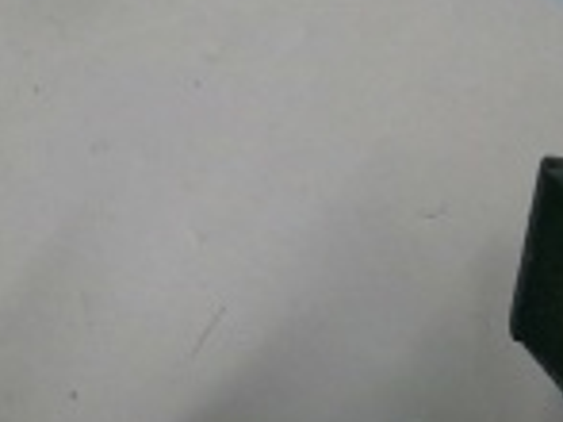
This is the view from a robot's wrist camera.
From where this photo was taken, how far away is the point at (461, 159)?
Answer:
13.7 centimeters
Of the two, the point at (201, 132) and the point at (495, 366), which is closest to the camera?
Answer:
The point at (495, 366)
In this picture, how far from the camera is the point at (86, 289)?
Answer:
13.7 centimeters
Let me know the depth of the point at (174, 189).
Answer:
14.5 centimeters
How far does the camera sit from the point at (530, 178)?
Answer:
13.2 centimeters
